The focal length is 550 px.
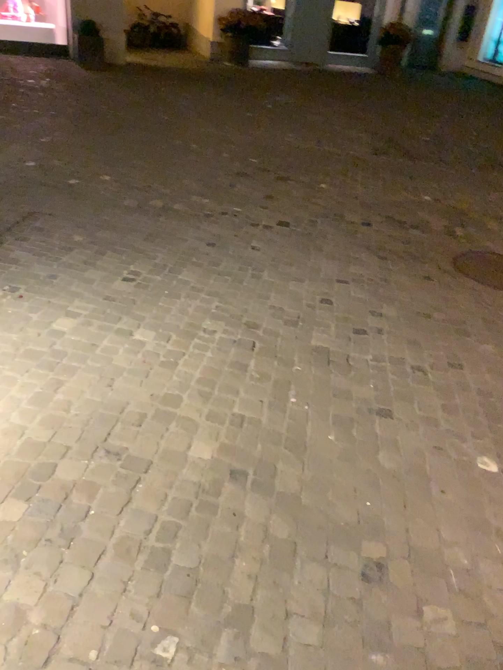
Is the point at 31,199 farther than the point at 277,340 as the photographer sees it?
Yes

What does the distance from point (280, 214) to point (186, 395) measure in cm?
255

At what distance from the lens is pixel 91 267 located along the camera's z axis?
350 centimetres

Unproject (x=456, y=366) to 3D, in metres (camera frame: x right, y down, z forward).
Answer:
(1.09, 0.21, 2.95)

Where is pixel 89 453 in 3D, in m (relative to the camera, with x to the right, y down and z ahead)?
(-0.61, 0.47, 2.08)

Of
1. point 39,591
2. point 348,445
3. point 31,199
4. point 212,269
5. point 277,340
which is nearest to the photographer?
point 39,591

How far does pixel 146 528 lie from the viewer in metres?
1.80

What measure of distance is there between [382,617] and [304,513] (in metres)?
0.43

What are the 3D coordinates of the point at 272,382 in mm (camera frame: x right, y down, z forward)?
(104, 257, 2615)

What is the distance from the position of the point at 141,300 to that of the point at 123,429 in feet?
3.71

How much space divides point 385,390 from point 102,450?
53.1 inches

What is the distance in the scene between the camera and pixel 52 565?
5.40 feet

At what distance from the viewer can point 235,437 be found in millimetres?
2244

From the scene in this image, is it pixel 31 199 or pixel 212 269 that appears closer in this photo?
pixel 212 269

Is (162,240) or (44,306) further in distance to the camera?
(162,240)

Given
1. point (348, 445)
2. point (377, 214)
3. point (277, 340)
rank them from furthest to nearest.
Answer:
point (377, 214) → point (277, 340) → point (348, 445)

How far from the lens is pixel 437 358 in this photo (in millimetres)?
2982

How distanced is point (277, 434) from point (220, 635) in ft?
3.02

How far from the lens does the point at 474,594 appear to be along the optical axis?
175 cm

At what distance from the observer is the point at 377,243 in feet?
14.4

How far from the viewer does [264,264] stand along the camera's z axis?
3820 mm

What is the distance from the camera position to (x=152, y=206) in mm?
4504

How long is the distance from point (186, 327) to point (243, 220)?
1734 millimetres
